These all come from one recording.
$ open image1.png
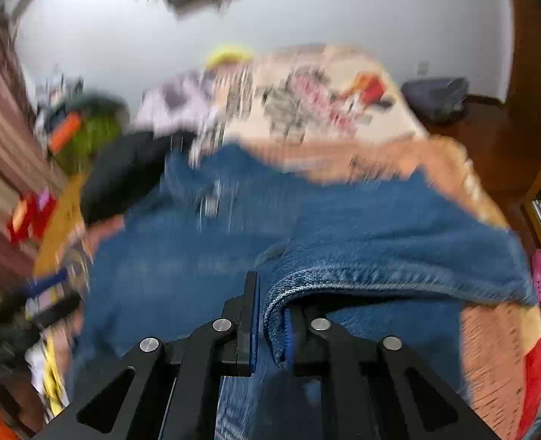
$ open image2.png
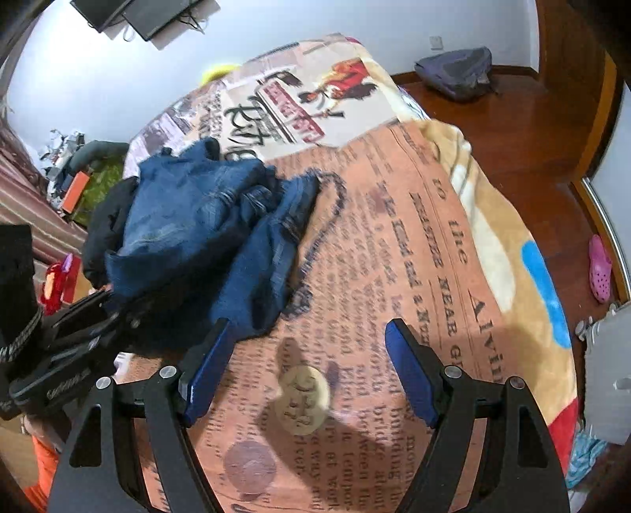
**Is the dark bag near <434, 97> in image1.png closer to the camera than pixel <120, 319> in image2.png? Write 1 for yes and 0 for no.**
0

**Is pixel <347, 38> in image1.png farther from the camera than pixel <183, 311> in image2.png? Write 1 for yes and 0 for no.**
1

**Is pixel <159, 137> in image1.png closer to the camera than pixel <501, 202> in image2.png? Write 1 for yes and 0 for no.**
0

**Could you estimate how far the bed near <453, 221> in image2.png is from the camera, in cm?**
16.6 cm.

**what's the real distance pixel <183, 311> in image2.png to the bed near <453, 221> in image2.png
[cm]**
21.4 cm.

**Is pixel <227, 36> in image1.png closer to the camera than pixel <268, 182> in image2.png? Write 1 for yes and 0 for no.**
0

